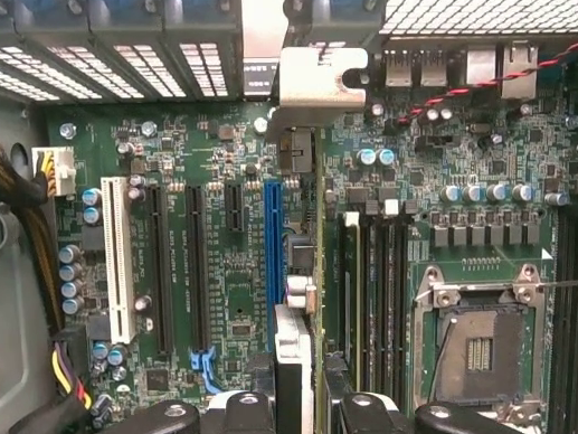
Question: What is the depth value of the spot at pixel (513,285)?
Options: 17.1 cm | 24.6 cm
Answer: 24.6 cm

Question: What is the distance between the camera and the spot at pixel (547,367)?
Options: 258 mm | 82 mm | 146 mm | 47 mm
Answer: 258 mm

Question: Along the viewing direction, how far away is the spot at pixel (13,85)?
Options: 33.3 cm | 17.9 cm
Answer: 17.9 cm

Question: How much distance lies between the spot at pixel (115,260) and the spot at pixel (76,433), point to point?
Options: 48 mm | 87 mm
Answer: 87 mm

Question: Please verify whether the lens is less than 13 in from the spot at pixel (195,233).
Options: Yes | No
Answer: Yes

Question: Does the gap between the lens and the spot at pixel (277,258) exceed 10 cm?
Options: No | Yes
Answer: Yes

